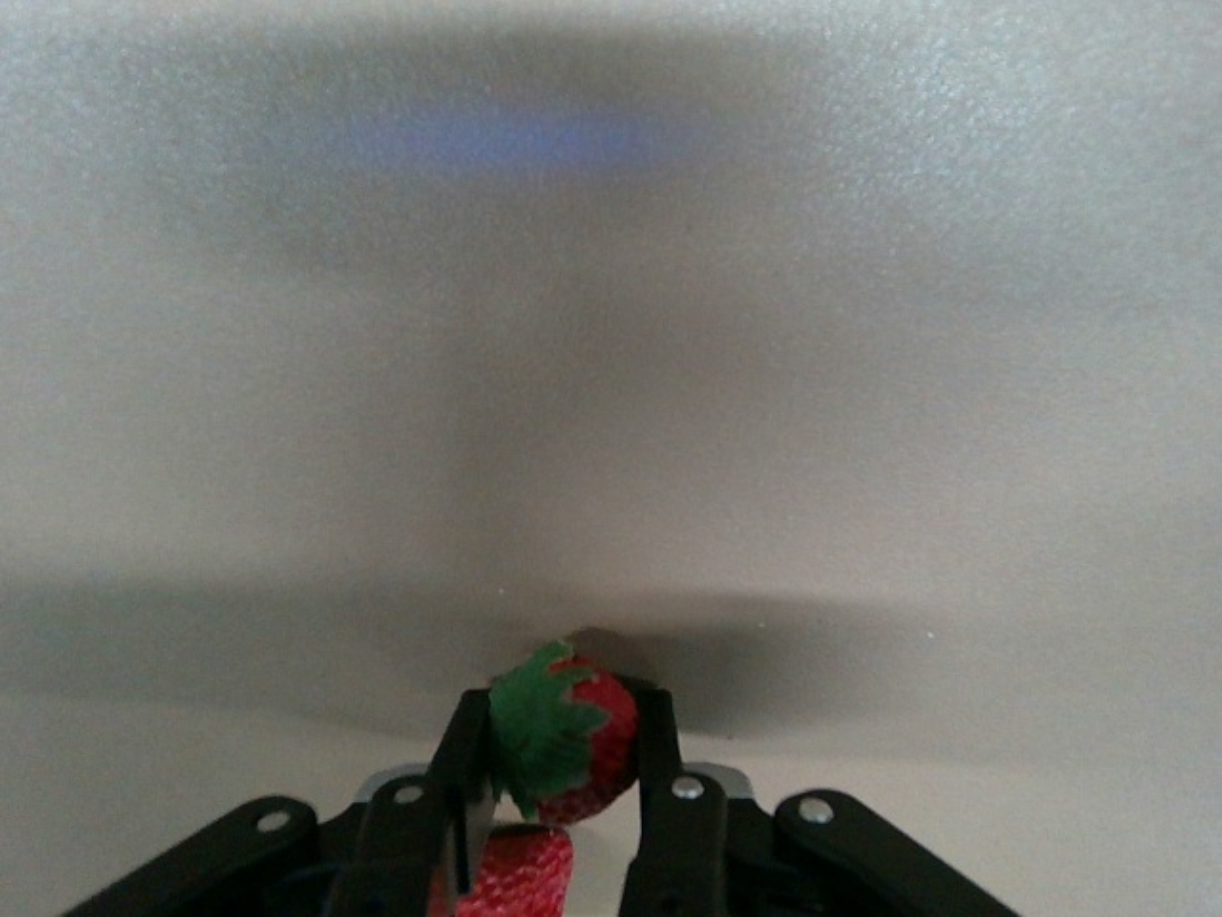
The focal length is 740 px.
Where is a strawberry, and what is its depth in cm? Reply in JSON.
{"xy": [562, 711], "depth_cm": 13.1}
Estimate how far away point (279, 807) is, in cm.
11.1
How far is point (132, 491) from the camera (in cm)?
14.4
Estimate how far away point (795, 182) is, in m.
0.111
